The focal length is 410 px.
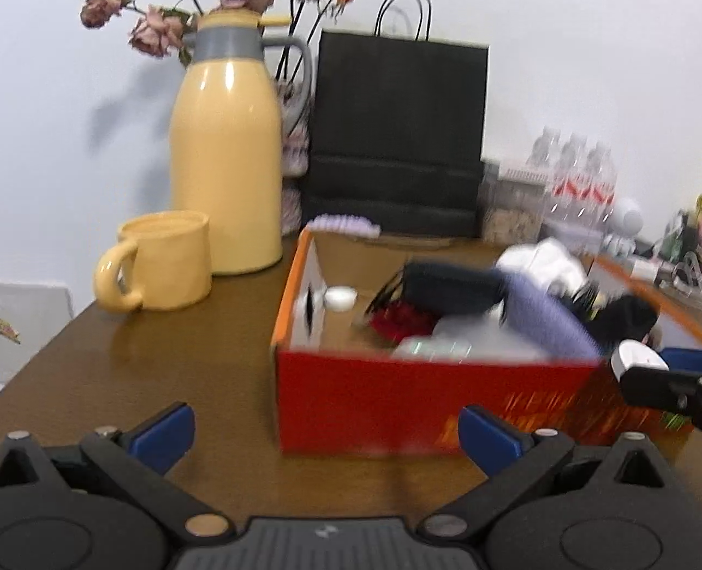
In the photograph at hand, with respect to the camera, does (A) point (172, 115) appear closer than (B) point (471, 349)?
No

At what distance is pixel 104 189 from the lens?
691mm

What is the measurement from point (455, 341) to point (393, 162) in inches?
14.90

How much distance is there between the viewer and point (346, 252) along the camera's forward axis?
0.402 meters

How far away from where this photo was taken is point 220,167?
41.6 centimetres

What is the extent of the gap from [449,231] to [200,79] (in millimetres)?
414

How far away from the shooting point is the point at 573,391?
0.643 ft

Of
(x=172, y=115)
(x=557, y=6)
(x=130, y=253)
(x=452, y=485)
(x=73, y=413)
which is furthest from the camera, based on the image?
(x=557, y=6)

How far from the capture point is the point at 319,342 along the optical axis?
32.7cm

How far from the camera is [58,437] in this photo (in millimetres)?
193

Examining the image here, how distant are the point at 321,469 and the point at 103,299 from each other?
243 millimetres

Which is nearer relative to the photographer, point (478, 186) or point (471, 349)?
point (471, 349)

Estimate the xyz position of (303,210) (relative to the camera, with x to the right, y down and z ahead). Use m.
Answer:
(-0.072, -0.116, 0.618)

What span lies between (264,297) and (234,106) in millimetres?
213

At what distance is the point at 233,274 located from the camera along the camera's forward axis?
0.462m

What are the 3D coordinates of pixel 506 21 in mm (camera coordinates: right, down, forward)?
(288, -485, 587)

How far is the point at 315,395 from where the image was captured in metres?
0.191

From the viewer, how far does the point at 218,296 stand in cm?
40.5

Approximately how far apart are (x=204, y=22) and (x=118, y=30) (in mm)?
387

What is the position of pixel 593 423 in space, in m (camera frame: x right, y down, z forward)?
(0.152, 0.082, 0.209)

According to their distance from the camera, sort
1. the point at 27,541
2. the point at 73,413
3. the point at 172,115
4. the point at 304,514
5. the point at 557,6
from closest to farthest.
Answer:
1. the point at 27,541
2. the point at 304,514
3. the point at 73,413
4. the point at 172,115
5. the point at 557,6

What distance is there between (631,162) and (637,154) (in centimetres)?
2.6

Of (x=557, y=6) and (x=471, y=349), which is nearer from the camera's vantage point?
(x=471, y=349)
